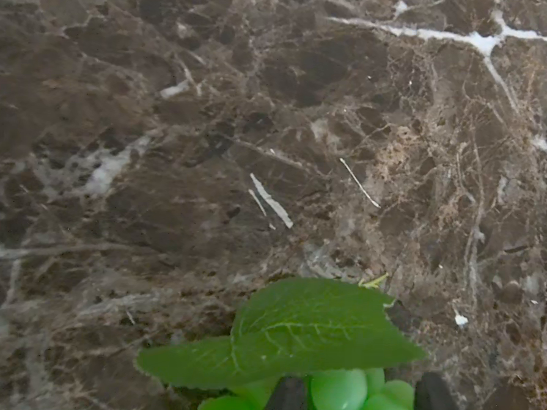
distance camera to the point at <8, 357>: 0.148 m
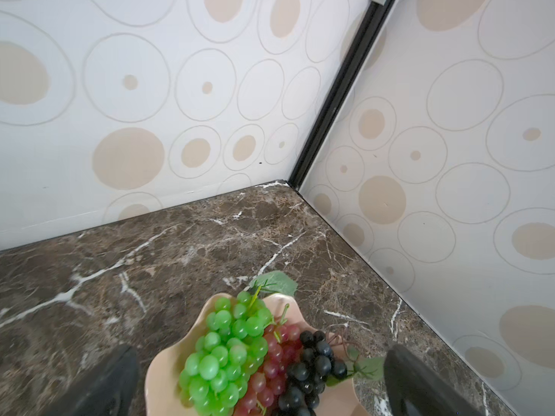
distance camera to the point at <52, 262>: 0.326 m
